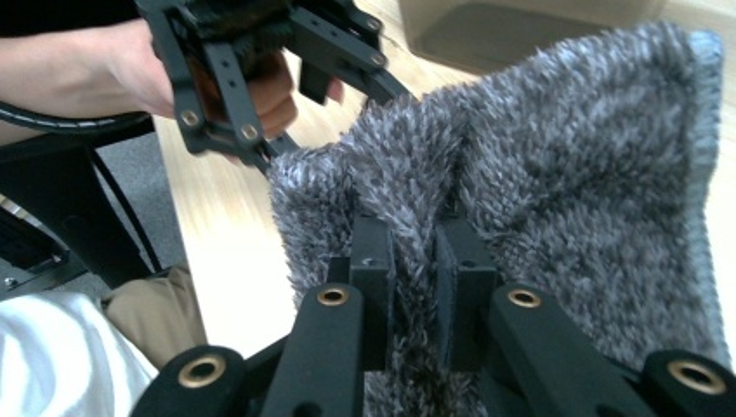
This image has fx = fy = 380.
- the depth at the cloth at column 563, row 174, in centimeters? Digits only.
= 9.0
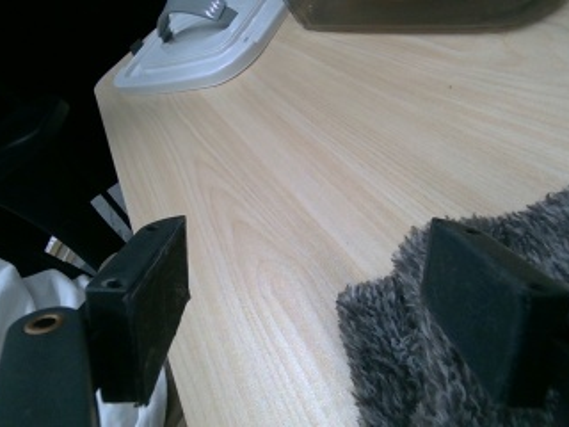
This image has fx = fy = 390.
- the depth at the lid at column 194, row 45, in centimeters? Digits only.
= 39.1
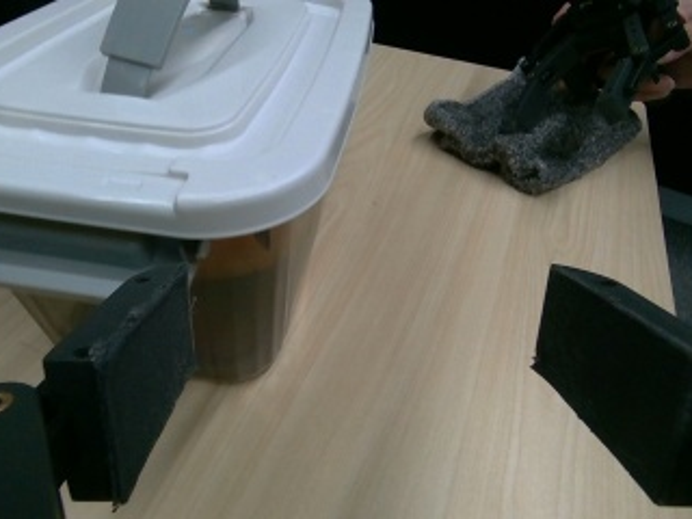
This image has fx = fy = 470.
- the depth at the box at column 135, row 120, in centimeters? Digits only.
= 16.0
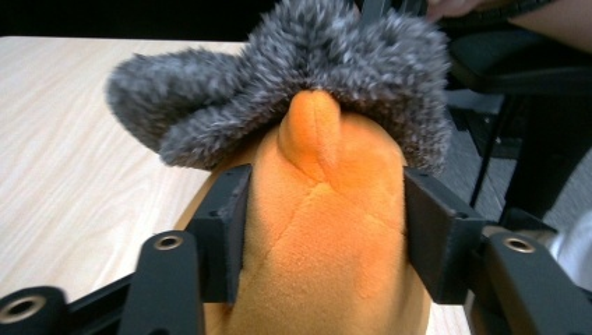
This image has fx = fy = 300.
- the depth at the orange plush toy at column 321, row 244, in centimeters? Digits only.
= 7.7
